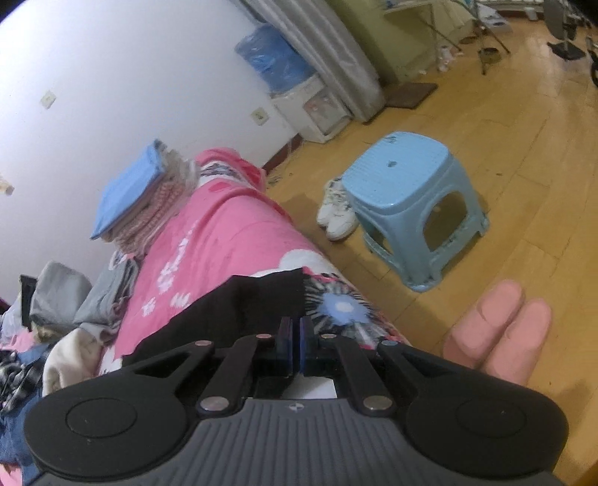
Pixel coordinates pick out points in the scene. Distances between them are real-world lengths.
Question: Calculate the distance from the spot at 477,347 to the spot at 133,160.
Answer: Best guess: 168.0 centimetres.

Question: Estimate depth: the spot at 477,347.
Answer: It's about 45.4 centimetres away.

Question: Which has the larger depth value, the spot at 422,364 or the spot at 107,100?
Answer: Probably the spot at 107,100.

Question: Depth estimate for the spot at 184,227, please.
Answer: About 47.6 centimetres.

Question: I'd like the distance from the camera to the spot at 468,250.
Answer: The depth is 63.2 centimetres.

